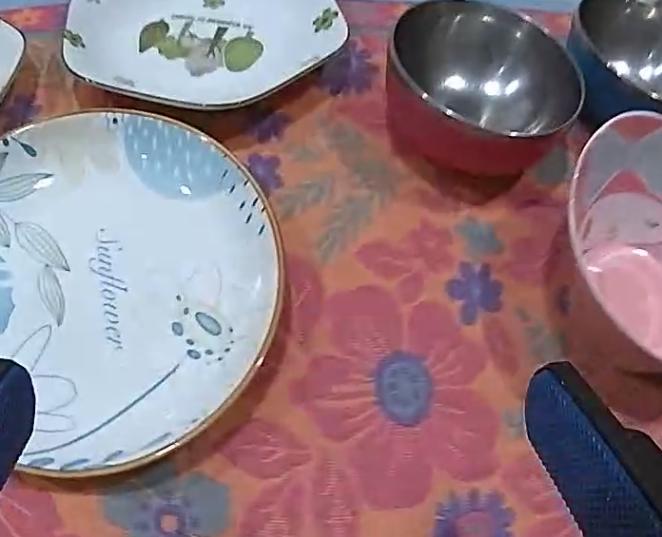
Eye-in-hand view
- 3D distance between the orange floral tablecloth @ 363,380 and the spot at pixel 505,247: 11.7 cm
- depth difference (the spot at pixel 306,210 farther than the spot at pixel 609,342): 6.4 cm
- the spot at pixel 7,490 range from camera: 23.2 cm
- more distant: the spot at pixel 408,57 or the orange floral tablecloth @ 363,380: The spot at pixel 408,57
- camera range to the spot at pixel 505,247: 33.0 cm
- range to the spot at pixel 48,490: 23.6 cm
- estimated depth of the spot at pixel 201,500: 24.7 cm
